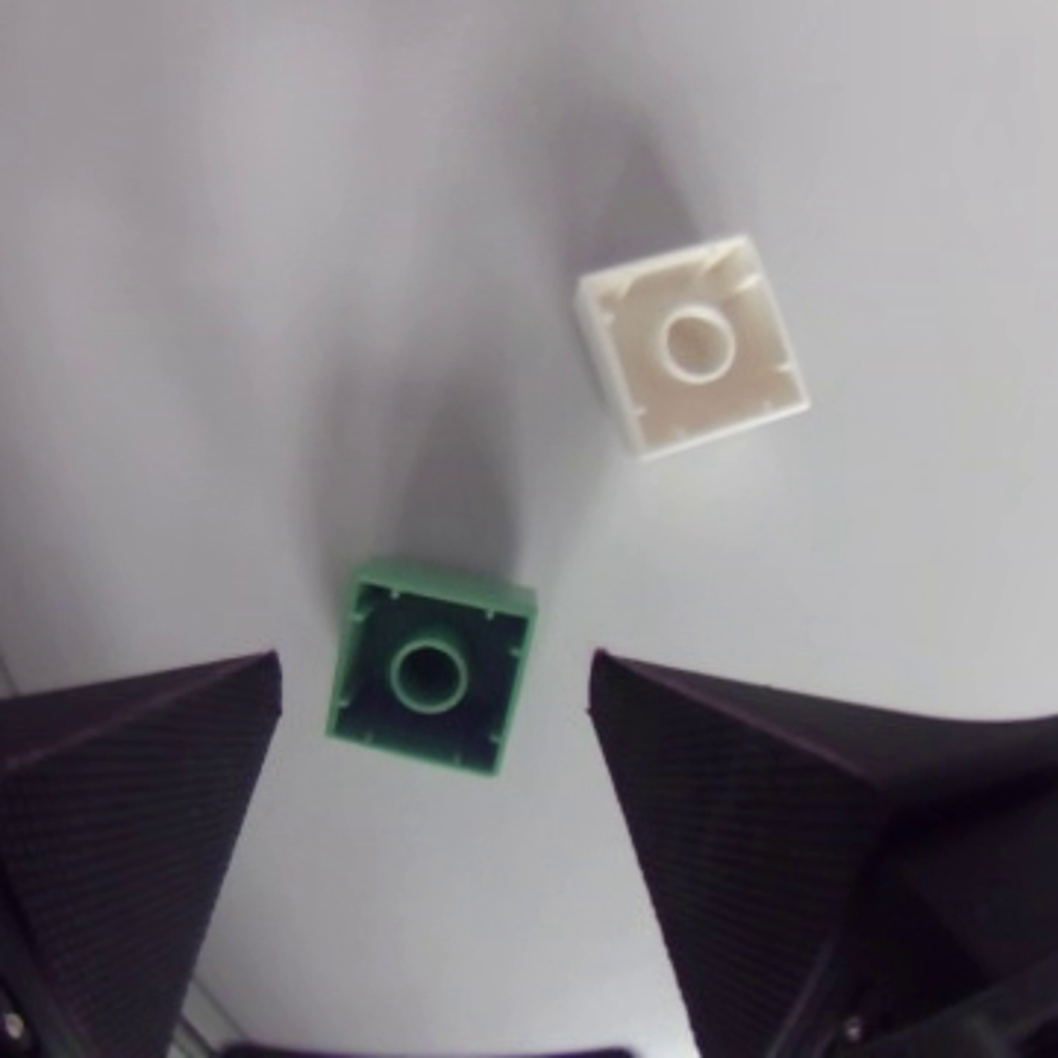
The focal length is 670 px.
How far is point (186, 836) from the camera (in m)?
0.076
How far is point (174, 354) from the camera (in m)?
0.138
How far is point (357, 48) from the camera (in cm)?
12.9
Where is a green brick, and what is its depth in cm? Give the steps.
Pixel: (433, 642)
Edges: (342, 644), (520, 684)
Size in pixels = √((520 − 342)² + (684 − 644)²) = 182 px
Physical size ≈ 3.2 cm
Depth = focal length × physical size / size in pixels = 670 × 3.2 / 182 = 11.8 cm
